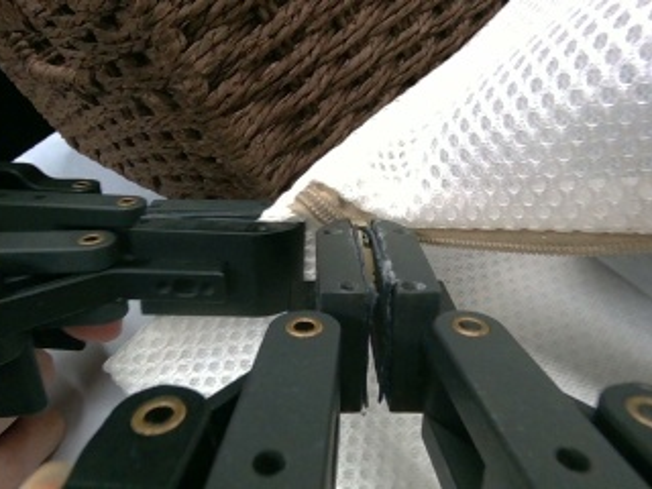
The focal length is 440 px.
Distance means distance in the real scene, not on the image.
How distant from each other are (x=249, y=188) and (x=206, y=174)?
28mm

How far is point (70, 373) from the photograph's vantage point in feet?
0.62

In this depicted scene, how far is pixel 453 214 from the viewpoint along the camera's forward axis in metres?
0.09

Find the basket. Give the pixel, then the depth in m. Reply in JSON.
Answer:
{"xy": [241, 82], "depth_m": 0.136}

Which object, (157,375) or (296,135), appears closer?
(157,375)

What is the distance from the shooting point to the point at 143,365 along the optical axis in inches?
4.80

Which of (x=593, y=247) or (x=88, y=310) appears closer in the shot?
(x=593, y=247)

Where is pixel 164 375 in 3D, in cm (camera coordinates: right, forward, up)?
(-4.0, 11.1, -3.3)

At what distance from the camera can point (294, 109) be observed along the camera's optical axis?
15.0cm

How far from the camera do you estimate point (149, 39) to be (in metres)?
0.12

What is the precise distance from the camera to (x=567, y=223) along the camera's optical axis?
7.9cm

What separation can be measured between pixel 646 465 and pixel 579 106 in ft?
0.18

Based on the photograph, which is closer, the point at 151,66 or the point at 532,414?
the point at 532,414

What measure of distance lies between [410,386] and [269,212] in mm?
57

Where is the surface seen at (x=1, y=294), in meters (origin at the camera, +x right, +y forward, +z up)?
(-0.066, 0.091, -0.010)

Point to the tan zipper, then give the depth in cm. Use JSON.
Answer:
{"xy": [565, 243], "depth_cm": 8.0}

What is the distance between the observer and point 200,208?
0.12 meters

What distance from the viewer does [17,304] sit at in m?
0.09

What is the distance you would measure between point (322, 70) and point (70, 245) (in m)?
0.10
